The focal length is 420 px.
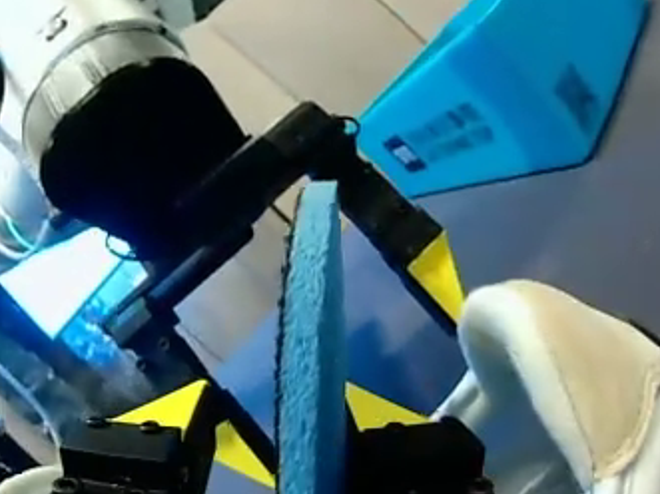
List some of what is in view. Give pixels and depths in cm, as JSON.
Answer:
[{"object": "insole", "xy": [310, 399], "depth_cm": 6.5}]

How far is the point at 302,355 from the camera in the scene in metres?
0.065

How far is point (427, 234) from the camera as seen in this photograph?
0.491ft

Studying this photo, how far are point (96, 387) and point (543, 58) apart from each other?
91.21 inches

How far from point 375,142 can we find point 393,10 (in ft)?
6.793

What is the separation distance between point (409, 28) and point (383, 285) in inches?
87.55

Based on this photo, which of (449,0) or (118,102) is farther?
(449,0)

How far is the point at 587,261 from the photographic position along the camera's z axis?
0.228 metres

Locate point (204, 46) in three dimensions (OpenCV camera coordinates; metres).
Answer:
(-0.645, -1.070, 1.981)

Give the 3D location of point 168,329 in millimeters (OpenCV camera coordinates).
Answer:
(-65, 34, 159)

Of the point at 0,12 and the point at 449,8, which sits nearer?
the point at 0,12

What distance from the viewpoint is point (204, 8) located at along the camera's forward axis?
4.951m

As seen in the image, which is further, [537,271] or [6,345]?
[6,345]

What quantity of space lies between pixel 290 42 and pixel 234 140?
228.0 centimetres

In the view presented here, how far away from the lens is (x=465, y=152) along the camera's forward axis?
16.48 inches

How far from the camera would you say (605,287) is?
0.201 metres

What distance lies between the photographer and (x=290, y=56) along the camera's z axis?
2157 mm

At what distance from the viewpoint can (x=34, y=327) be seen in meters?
1.838
